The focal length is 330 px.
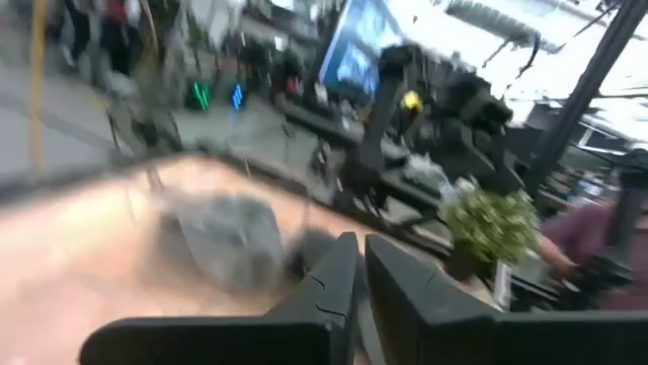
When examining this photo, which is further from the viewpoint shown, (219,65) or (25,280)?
(219,65)

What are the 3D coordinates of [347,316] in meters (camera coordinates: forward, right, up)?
(0.061, 0.004, -0.024)

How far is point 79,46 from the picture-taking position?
401.3cm

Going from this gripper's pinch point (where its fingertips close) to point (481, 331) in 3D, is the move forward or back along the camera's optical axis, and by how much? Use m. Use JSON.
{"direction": "back", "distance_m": 0.069}

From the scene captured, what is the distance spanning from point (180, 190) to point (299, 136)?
77.5 cm

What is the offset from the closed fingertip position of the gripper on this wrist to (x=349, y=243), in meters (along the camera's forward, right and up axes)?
(-0.013, -0.003, 0.002)

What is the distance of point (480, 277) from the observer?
0.747 m

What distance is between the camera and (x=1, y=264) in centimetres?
29.4

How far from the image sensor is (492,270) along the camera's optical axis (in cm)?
71.6

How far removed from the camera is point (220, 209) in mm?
371

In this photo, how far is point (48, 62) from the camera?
4171mm

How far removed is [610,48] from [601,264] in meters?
0.469

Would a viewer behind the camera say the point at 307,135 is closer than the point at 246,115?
Yes

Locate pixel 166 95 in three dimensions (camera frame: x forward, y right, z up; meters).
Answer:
(4.752, -2.337, 1.309)

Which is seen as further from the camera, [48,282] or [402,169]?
[402,169]

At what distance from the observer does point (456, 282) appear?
68.3 cm

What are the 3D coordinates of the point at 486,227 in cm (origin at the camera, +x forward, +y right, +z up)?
(60.9, 29.8, -7.8)

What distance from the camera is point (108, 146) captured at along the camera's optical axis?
2.800 m

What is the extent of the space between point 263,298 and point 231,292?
0.129 ft

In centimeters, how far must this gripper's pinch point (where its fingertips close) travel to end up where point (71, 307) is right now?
30.2

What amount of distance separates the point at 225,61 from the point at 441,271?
5285 mm

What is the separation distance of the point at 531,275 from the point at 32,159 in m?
2.829

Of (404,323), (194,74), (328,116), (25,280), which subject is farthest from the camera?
(194,74)

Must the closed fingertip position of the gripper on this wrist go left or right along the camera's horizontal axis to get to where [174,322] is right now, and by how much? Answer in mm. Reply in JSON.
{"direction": "left", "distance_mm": 27}

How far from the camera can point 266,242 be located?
0.397m

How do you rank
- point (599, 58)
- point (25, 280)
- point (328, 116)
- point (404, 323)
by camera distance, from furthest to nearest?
point (328, 116), point (599, 58), point (25, 280), point (404, 323)

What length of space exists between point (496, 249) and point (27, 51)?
18.908ft
